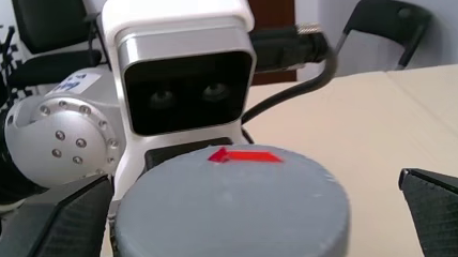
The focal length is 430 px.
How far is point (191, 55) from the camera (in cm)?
12.2
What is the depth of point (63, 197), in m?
0.077
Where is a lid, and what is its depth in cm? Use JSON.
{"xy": [230, 232], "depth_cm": 7.5}
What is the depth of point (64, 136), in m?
0.224
